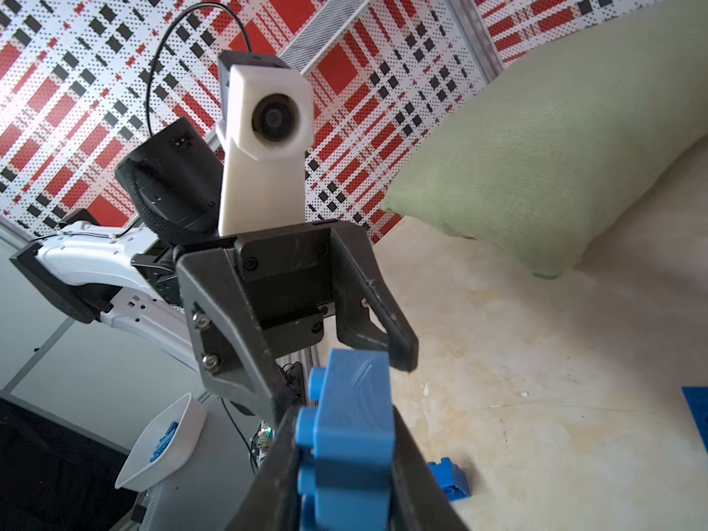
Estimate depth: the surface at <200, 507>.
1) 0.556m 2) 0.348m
1
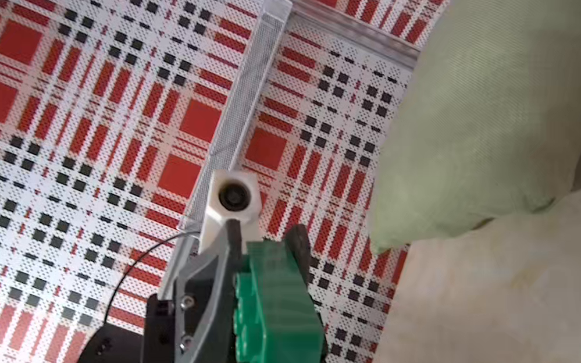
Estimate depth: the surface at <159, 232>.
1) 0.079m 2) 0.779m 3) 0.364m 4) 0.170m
2
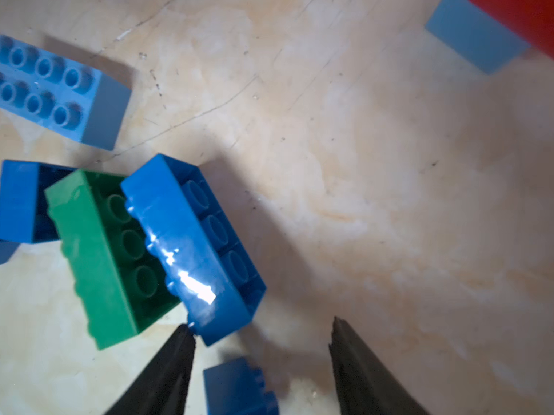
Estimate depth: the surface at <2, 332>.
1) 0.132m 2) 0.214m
1
